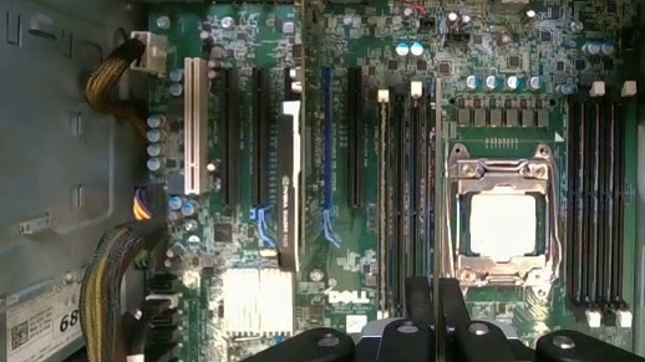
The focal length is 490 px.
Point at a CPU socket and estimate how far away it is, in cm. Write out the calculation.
Position in the image: (502, 210)
Edges: (499, 159), (507, 283)
Span in pixels = sqrt((507 - 499)**2 + (283 - 159)**2) = 124 px
Physical span ~ 8.2 cm
Distance = focal length * physical span / span in pixels = 490 * 8.2 / 124 = 32.4 cm
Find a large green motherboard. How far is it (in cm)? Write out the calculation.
Position in the image: (447, 139)
Edges: (166, 189), (636, 156)
Span in pixels = sqrt((636 - 166)**2 + (189 - 156)**2) = 471 px
Physical span ~ 30.8 cm
Distance = focal length * physical span / span in pixels = 490 * 30.8 / 471 = 32.0 cm
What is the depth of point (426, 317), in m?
0.12
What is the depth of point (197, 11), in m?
0.32
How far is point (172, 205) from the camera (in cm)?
31.1
